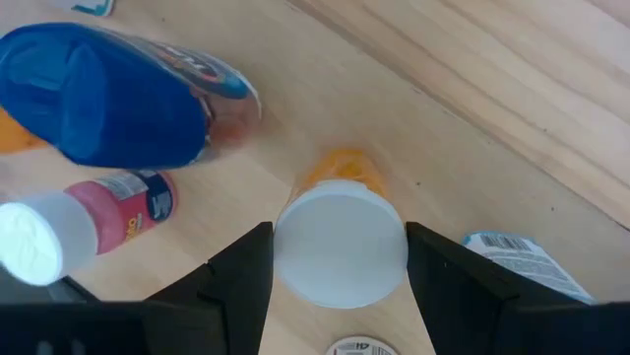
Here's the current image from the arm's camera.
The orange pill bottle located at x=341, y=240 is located 0.3 cm from the end effector's fingertips.
